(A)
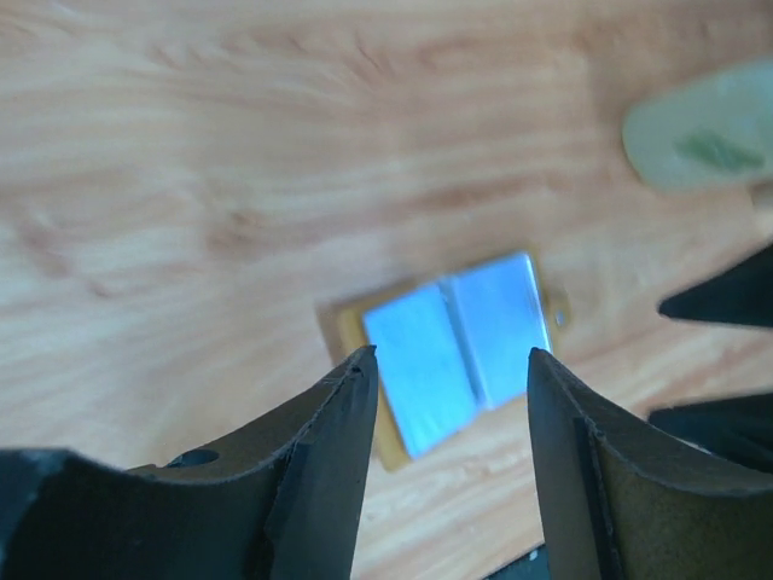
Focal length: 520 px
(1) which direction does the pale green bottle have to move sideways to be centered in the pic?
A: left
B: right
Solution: A: left
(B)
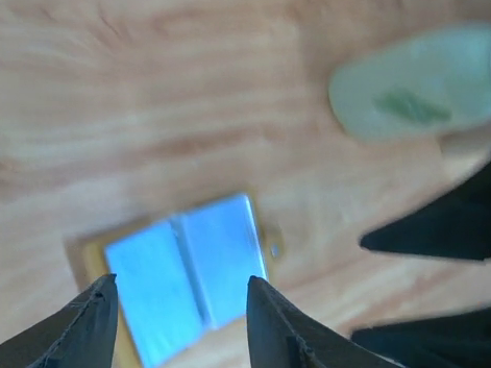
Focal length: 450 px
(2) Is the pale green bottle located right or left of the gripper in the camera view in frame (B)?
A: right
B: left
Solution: A: right
